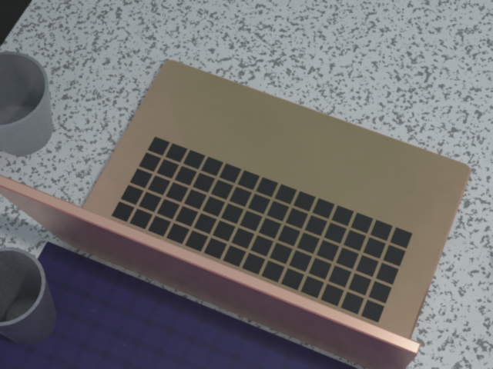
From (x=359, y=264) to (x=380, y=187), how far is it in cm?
8.1

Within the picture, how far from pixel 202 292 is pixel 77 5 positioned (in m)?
0.384

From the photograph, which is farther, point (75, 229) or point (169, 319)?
point (169, 319)

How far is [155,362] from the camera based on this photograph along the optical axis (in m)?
0.767

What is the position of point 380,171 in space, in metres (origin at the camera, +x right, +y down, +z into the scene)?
(0.128, -0.012, 0.832)

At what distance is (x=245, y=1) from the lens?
941 millimetres

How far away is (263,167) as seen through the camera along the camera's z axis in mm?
837

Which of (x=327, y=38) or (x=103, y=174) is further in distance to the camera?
(x=327, y=38)

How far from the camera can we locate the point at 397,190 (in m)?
0.823

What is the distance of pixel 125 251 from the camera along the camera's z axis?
2.227ft

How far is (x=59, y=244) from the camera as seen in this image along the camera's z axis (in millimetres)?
819

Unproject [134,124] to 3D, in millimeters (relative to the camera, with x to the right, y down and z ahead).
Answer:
(-110, -59, 861)

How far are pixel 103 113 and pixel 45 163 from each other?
0.077 m

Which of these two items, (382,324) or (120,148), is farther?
(120,148)

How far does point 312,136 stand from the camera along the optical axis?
851mm

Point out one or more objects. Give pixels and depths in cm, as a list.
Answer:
- cup [22,296]: 79.0 cm

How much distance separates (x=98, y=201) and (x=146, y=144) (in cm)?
7.4

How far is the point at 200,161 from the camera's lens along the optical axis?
84.0 cm
